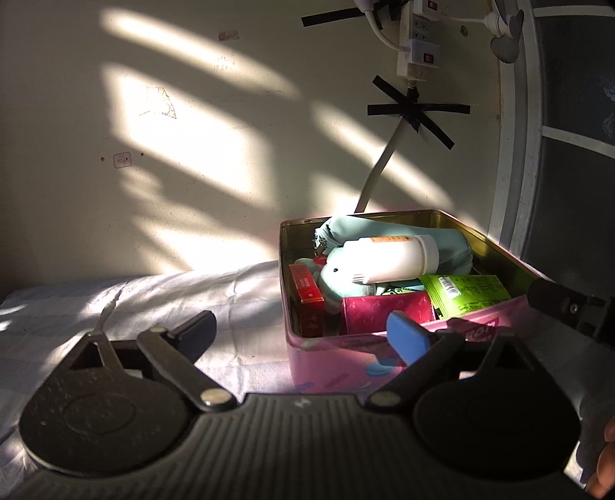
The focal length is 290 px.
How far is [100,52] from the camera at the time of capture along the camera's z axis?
30.1cm

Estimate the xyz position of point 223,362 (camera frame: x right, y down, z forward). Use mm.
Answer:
(-83, 123, 286)

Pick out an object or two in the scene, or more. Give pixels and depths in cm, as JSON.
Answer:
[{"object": "white bottle", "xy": [388, 258], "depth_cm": 29.8}, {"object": "wall", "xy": [185, 146], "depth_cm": 40.8}]

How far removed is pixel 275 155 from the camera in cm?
44.2

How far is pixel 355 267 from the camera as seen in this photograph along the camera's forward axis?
304 mm

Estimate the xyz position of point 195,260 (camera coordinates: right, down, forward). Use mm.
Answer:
(-187, 21, 492)

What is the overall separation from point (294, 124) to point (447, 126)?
29.9cm

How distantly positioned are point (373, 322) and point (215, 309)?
21.8 centimetres

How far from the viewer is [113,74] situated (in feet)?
1.070

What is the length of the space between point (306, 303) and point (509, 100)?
59.2 cm

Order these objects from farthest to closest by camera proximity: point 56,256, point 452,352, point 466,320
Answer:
point 56,256
point 466,320
point 452,352

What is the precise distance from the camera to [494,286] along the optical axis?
0.288m

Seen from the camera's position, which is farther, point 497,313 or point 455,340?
point 497,313

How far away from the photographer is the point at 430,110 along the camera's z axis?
448 mm

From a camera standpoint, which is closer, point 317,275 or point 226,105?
point 317,275

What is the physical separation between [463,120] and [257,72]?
40.1 centimetres

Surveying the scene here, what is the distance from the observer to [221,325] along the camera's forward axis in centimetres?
34.5

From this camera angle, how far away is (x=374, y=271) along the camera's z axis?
0.300 metres
